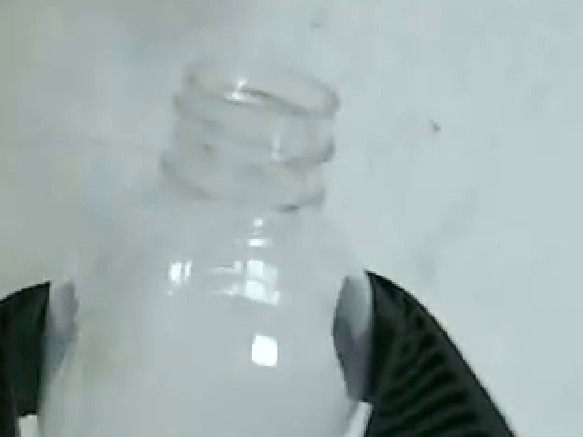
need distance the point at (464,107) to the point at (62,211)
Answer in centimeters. Approximately 8.3cm.
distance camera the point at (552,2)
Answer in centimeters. Approximately 16.2cm.
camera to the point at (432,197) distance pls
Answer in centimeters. Approximately 17.5cm.
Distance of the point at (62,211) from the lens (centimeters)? Approximately 16.9cm.
